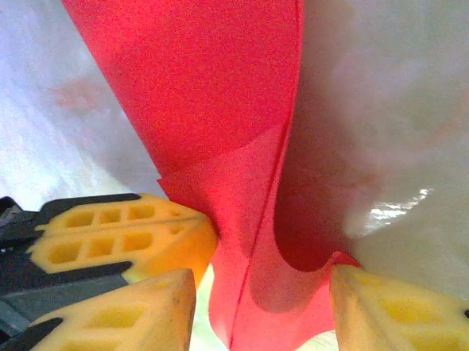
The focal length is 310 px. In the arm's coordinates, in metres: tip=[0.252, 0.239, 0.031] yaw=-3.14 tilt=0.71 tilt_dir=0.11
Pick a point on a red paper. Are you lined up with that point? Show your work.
Red paper: pixel (195, 49)
Where the gripper would land if lowered straight down: (297, 246)
Error right in the image: about -0.041 m
Error up in the image: about 0.061 m
Image right, in the arm's axes = (cos(yaw), sin(yaw)) = (cos(-3.14), sin(-3.14)) = (-1.000, -0.002)
Image up, in the arm's axes = (-sin(yaw), cos(yaw)) = (0.002, -1.000)
Move = error right * image right + error up * image up = -0.041 * (-1.000, -0.002) + 0.061 * (0.002, -1.000) = (0.041, -0.061) m
New position = tip + move = (0.252, 0.239) + (0.041, -0.061) = (0.293, 0.178) m
Distance to move = sqrt(0.041^2 + (-0.061)^2) = 0.073 m
Lined up (within 0.02 m)? 0.073 >= 0.02, so no
